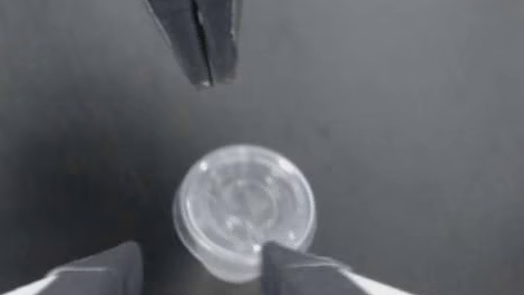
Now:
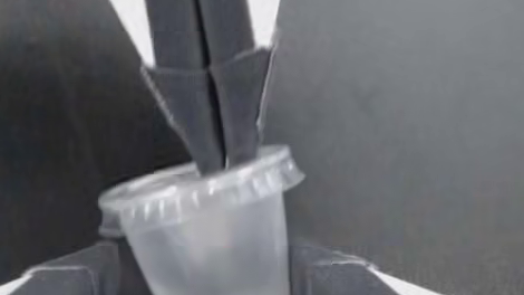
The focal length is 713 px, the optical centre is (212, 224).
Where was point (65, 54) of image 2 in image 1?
[112, 111]
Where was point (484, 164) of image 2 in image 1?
[408, 162]
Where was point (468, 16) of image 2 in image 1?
[388, 65]
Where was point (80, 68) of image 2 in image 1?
[123, 119]
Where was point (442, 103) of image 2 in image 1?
[374, 124]
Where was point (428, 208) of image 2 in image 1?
[371, 194]
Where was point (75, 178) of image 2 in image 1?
[127, 190]
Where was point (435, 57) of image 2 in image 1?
[367, 94]
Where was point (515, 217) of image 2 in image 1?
[433, 195]
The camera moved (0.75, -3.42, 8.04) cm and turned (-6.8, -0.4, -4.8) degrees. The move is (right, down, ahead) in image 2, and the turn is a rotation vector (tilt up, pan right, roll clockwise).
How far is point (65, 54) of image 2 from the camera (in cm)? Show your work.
In image 1: (112, 111)
Lens distortion: small
Without the rotation = (112, 111) rotated by (6.8, 0.4, 4.8) degrees = (128, 14)
Disparity in x = 128 - 65 = 63 px
Pixels from centre = 128 - 212 = -84 px
Depth = (focal length * move right - pixels from centre * move ahead) / disparity = (713 * 0.75 - (-84) * 8.04) / 63 = (534.75 - (-675.36)) / 63 = 1210.11 / 63 = 19.2 cm
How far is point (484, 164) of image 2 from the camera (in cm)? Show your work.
In image 1: (408, 162)
Lens distortion: small
Without the rotation = (408, 162) rotated by (6.8, 0.4, 4.8) degrees = (425, 93)
Disparity in y = 93 - 164 = -71 px
Pixels from centre = 93 - 224 = -131 px
Depth = (focal length * move down - pixels from centre * move ahead) / disparity = (713 * (-3.42) - (-131) * 8.04) / (-71) = (-2438.46 - (-1053.24)) / (-71) = -1385.22 / (-71) = 19.5 cm
